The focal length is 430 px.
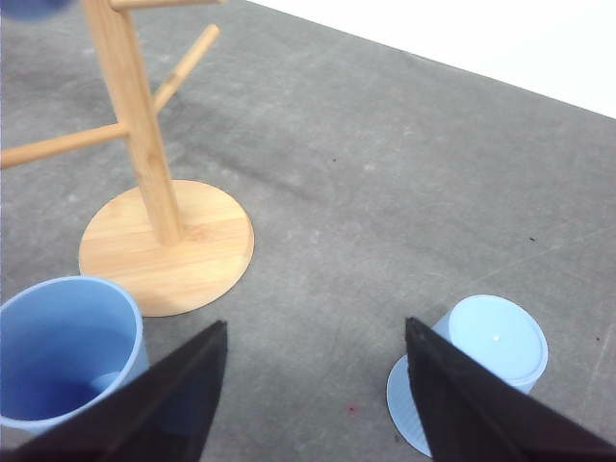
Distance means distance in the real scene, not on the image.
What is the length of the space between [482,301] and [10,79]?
1.997ft

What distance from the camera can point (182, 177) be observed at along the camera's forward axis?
0.465 meters

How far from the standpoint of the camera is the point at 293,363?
343 mm

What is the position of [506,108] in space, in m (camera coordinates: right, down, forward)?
(0.264, -0.168, 0.606)

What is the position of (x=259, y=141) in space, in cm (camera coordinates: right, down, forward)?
(-6.7, -10.4, 51.4)

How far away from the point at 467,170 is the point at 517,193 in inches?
2.38

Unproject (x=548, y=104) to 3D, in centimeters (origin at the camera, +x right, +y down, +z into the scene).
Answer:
(32.9, -17.8, 62.1)

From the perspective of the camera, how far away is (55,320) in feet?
0.863

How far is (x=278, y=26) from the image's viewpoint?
0.702 m

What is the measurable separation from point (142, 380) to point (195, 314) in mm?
284

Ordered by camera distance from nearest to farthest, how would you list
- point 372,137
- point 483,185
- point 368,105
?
point 483,185 < point 372,137 < point 368,105

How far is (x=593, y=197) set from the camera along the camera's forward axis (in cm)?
50.2

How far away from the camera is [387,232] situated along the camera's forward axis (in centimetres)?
44.0

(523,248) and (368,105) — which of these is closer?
(523,248)

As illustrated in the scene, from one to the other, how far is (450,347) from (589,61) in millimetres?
628

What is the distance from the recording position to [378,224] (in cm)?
44.6

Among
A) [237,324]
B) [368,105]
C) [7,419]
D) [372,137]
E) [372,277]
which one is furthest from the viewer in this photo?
[368,105]

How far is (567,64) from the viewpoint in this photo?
1.950ft

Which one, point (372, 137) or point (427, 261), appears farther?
point (372, 137)

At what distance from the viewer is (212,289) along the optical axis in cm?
36.9

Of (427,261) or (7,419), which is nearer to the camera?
(7,419)

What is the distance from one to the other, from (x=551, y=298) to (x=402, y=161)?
0.705 ft

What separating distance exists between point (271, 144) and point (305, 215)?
11.6 cm
